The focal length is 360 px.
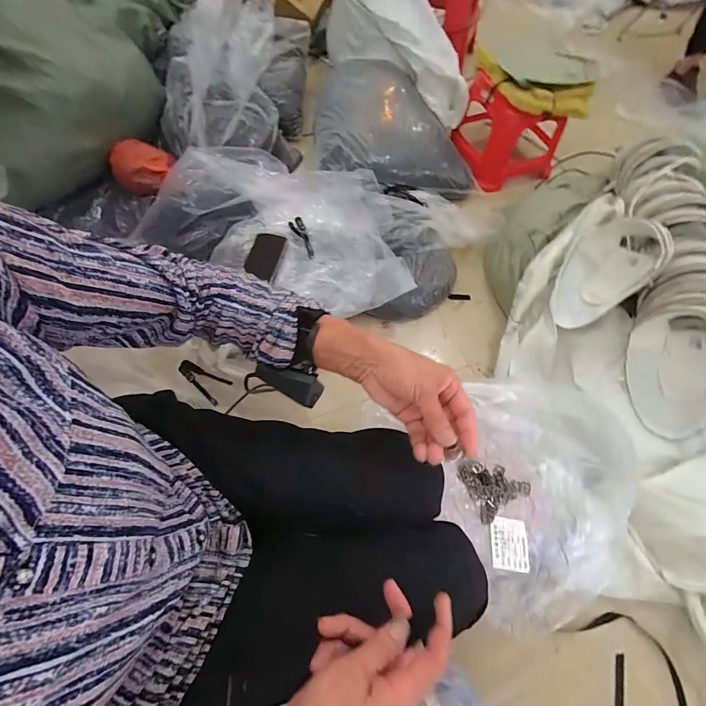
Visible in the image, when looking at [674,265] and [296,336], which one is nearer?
[296,336]

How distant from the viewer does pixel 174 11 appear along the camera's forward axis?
1.239 meters

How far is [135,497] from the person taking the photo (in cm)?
24.7

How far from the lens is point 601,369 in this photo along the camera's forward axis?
0.797 m

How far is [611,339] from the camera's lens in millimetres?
793

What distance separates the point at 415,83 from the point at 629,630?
160.3 centimetres

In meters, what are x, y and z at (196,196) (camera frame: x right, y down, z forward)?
(-0.406, -0.406, 0.940)

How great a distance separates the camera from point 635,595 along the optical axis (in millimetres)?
672

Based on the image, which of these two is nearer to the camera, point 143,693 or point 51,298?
point 51,298

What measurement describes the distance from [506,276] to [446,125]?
68.2 centimetres

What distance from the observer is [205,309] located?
0.359m

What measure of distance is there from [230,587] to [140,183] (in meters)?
1.088

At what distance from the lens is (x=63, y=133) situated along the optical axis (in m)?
0.977

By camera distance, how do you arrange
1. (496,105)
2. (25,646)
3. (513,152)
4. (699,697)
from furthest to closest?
(513,152), (496,105), (699,697), (25,646)

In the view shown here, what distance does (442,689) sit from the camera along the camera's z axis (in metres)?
0.502

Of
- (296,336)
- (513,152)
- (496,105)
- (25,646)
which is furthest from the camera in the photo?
(513,152)

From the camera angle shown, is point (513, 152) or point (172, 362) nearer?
point (172, 362)

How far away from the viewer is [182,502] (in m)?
0.345

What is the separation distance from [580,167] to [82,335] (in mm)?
1624

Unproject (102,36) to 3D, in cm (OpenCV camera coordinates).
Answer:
(-71.0, -89.5, 102.3)

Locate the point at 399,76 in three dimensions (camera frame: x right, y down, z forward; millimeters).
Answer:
(159, -949, 1243)

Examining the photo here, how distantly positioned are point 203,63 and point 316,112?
382mm

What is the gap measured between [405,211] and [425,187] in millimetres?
210
